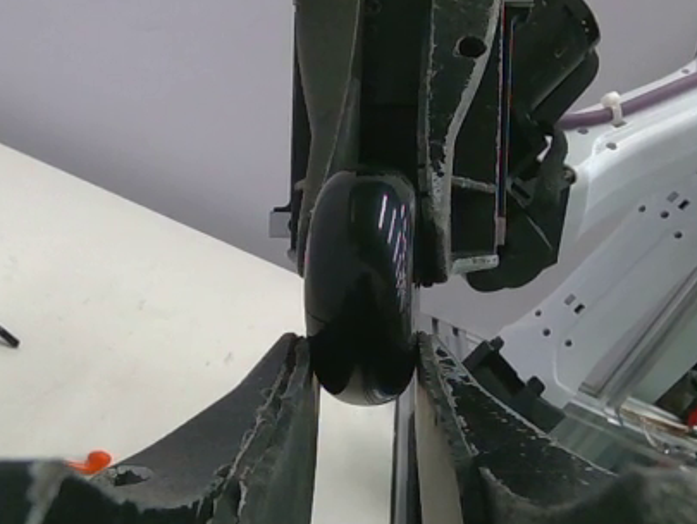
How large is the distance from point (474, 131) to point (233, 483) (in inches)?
6.22

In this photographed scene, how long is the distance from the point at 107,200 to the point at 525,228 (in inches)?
22.00

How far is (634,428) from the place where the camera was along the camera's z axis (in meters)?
0.84

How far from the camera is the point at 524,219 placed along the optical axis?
32.4 cm

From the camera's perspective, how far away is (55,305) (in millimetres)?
576

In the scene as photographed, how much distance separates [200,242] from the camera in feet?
2.52

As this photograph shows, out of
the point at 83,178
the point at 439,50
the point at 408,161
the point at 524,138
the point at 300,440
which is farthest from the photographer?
the point at 83,178

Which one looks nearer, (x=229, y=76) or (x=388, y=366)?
(x=388, y=366)

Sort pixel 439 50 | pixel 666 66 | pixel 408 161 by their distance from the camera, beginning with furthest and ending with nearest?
pixel 666 66 > pixel 408 161 > pixel 439 50

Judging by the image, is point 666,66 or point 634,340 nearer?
point 666,66

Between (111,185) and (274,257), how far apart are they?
21.4 cm

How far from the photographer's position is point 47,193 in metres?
0.71

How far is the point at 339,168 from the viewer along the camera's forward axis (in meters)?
0.16

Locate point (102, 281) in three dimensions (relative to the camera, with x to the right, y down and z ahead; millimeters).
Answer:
(-228, 18, 630)

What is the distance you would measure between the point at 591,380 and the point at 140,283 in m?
0.59

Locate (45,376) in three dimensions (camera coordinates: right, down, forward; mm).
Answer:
(-225, 85, 505)

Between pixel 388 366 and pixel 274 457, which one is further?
pixel 388 366

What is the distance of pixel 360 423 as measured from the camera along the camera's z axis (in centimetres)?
61.7

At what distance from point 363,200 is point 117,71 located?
718 mm

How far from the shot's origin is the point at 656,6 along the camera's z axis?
0.68 m

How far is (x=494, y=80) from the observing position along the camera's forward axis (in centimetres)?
20.6

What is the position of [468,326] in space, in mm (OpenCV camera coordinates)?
(157, 84, 871)
